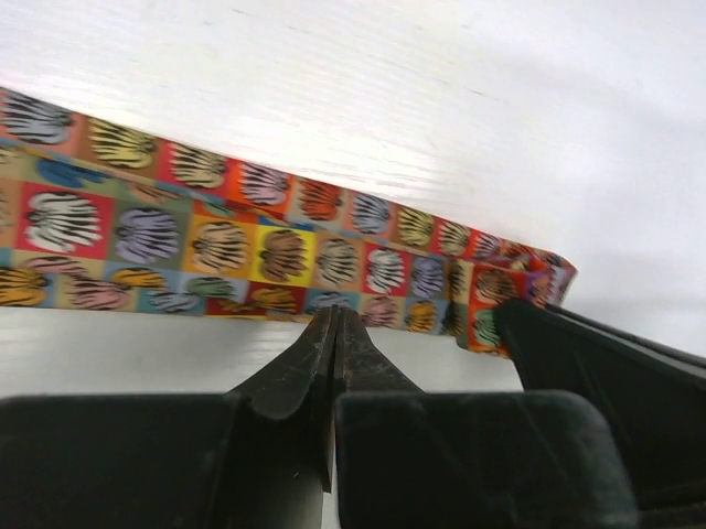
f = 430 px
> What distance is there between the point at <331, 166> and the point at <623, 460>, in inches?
5.9 in
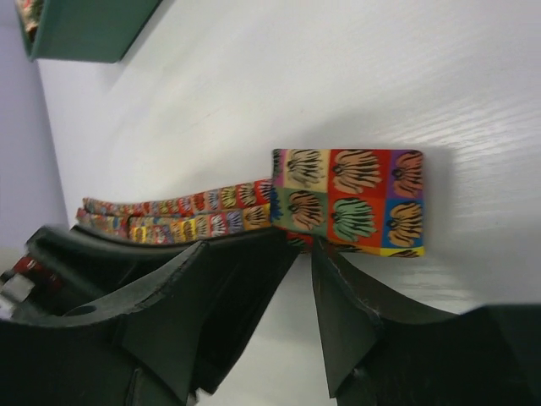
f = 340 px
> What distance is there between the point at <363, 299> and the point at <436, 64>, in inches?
4.2 in
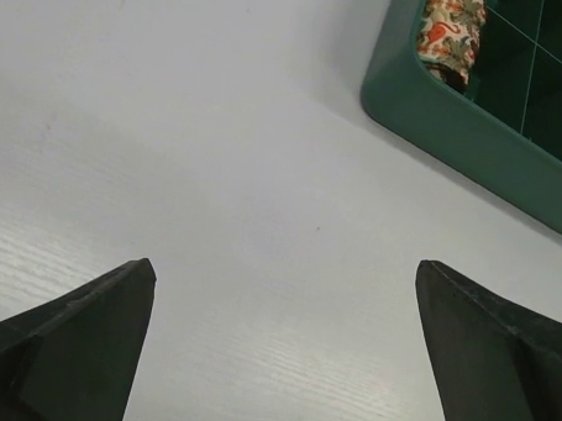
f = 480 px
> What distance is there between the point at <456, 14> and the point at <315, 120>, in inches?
4.9 in
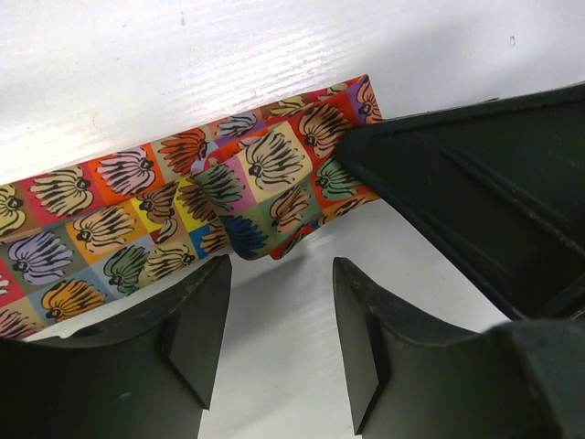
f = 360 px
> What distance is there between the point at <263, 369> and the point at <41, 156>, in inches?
5.0 in
